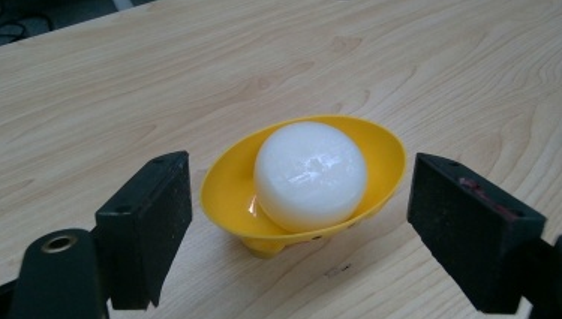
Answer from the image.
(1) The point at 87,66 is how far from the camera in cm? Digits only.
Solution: 30.4
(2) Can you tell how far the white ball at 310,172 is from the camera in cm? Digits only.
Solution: 18.0
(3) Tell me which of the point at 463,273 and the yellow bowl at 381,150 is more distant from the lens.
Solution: yellow bowl at 381,150
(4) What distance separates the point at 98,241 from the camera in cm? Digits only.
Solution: 6.5
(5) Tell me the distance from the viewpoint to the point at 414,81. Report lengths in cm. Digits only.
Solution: 31.9
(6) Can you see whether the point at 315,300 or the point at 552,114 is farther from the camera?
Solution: point at 552,114
